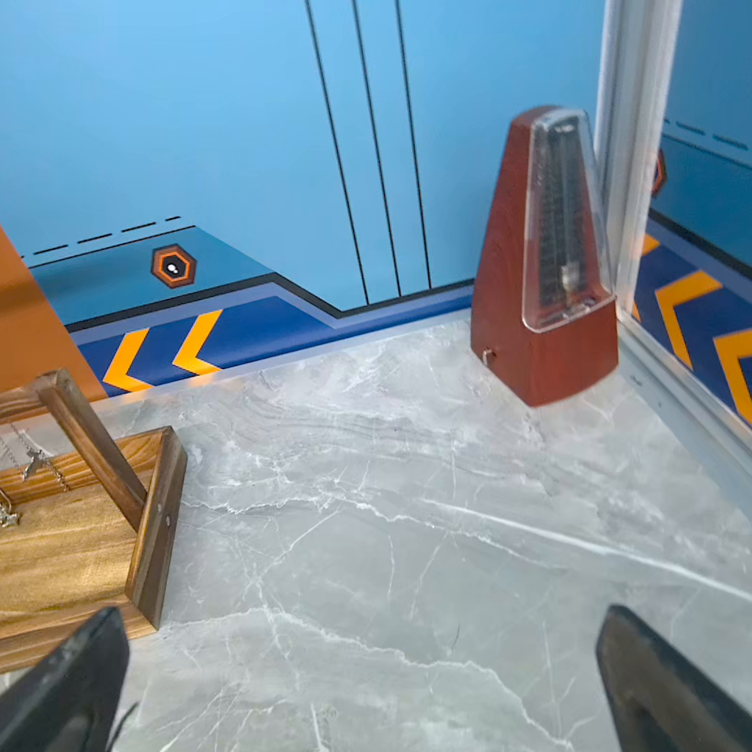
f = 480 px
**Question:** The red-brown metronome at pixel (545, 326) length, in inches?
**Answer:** 8.0 inches.

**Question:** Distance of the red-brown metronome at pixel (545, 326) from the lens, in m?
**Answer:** 0.367 metres.

